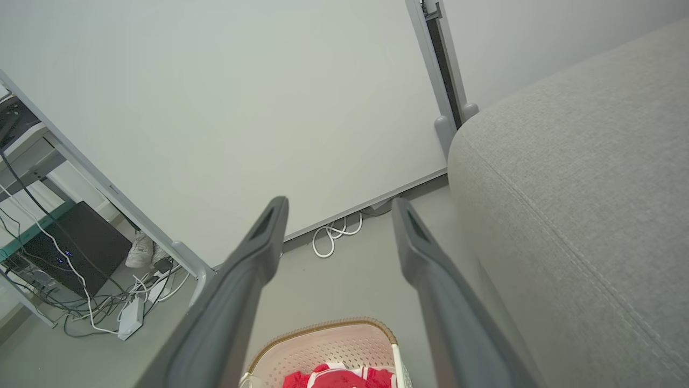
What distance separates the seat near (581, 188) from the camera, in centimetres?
22.9 cm.

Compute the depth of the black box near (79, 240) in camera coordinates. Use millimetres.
1423 mm.

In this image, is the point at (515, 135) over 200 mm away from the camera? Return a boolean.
True

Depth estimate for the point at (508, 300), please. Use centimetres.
34.1 cm.

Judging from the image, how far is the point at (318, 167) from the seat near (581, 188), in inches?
24.7 in.

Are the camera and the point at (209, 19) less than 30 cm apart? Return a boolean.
False

